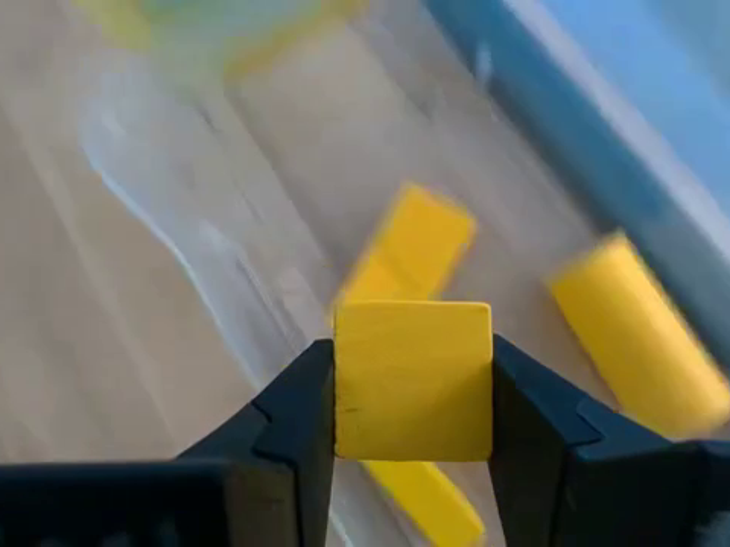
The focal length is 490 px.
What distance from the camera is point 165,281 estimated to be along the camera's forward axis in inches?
8.04

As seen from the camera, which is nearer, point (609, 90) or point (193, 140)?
point (609, 90)

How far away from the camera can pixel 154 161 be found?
8.55 inches

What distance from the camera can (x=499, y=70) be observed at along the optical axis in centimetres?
20.4

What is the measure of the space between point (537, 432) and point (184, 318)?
16.4 centimetres

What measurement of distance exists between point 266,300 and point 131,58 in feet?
0.449

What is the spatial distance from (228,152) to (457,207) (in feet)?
0.335

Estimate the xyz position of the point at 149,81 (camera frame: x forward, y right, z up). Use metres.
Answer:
(0.227, -0.101, 0.090)

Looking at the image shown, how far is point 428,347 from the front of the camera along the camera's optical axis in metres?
0.092

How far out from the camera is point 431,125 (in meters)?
0.211

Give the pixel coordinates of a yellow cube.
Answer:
[414, 382]

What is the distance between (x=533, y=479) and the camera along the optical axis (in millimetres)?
70

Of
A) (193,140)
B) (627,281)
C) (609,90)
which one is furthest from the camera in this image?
(193,140)

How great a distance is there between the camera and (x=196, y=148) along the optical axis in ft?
0.715

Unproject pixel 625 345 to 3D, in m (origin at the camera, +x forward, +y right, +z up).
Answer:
(0.160, 0.084, -0.023)

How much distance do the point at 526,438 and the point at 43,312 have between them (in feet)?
0.679

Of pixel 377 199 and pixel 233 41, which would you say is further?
pixel 233 41

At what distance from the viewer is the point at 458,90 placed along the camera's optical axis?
0.214 meters
